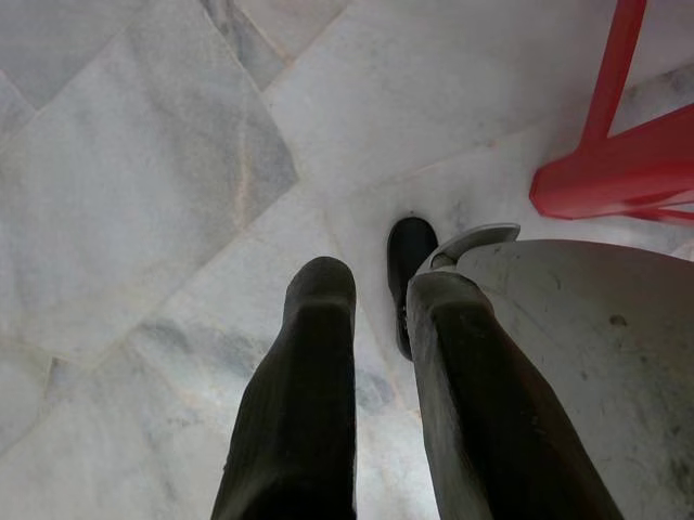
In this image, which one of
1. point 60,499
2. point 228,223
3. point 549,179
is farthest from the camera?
point 60,499

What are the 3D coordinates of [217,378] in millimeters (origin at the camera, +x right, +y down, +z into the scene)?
(-203, 172, 650)

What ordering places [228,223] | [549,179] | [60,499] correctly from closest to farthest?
[549,179], [228,223], [60,499]

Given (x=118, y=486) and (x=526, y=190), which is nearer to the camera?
(x=526, y=190)

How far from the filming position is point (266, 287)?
62.9cm

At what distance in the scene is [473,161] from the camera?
1.950ft

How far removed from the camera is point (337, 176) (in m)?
0.61

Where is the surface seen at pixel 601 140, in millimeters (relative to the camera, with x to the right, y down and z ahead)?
(249, -124, 439)

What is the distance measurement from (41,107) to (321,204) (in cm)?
44.2

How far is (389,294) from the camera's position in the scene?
0.61 m

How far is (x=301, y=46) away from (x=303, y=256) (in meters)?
0.29

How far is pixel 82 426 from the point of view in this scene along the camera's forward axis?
0.68 meters

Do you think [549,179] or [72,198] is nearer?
[549,179]

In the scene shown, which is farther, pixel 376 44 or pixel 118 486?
pixel 118 486

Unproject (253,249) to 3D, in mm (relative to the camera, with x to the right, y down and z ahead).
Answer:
(-144, -19, 626)

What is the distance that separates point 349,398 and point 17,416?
84.1 centimetres

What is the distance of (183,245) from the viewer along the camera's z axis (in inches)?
25.00

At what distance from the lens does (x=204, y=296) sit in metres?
0.64

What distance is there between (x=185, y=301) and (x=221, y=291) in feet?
0.19

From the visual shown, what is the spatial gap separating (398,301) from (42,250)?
54.1 centimetres

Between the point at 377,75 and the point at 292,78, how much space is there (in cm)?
11.8

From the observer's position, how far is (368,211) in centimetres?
60.9

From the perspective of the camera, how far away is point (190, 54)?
61.0cm
